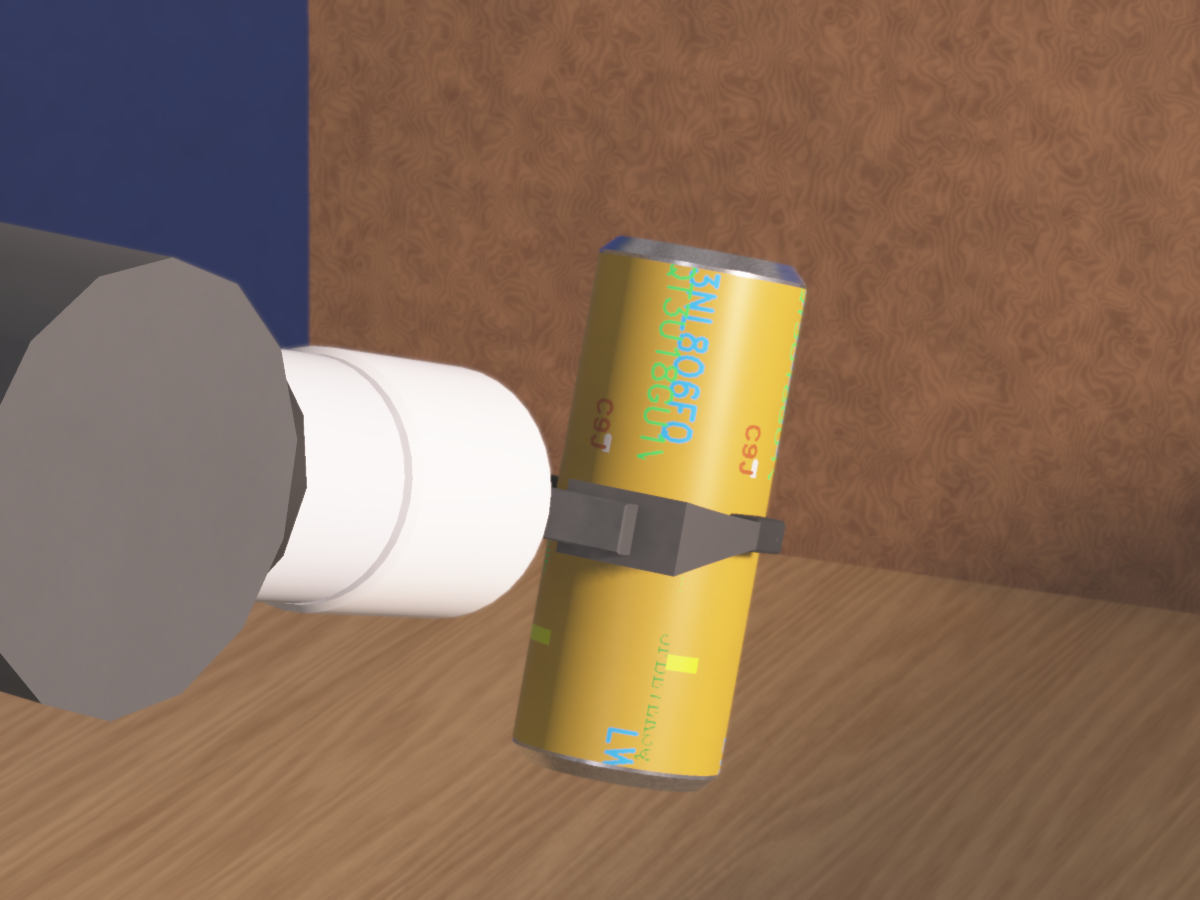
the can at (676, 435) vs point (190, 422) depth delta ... 9.6 inches
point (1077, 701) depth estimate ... 78.4 inches
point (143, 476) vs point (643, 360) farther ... point (643, 360)
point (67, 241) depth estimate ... 28.6 inches
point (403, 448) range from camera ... 33.1 inches
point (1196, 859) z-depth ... 70.4 inches
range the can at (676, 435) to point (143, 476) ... 10.7 inches
